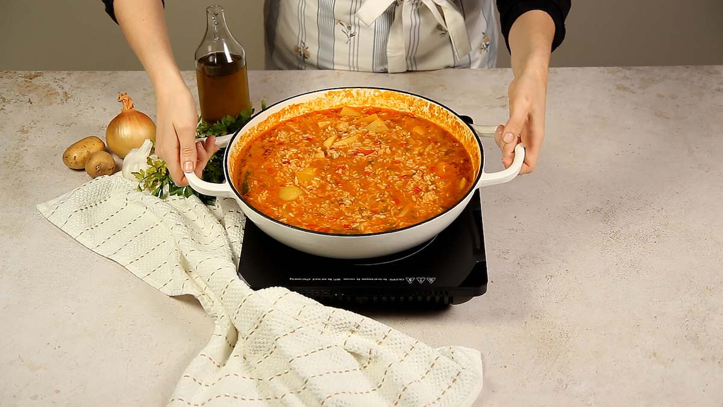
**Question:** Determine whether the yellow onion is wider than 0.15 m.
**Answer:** no

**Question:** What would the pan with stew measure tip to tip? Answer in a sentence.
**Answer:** The true length of the pan with stew, not its pixel size, is 0.41 m.

